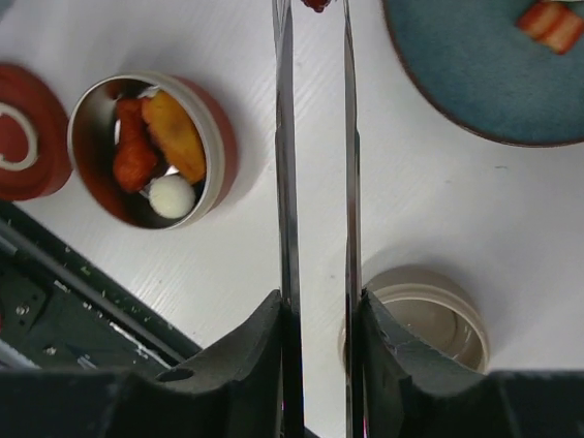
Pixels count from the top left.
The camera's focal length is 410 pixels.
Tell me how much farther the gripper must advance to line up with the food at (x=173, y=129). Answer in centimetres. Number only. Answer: 16.3
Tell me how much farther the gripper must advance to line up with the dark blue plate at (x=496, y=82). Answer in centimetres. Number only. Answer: 17.2
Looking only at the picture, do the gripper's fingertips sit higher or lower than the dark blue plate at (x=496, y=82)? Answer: lower
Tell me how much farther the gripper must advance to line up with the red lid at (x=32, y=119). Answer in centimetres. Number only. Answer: 21.3
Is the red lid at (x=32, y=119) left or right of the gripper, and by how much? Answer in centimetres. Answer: left by 24.2
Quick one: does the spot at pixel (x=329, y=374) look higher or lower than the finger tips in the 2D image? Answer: lower
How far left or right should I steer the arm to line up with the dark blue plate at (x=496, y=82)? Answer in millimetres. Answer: right by 114
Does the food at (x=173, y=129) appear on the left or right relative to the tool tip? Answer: left
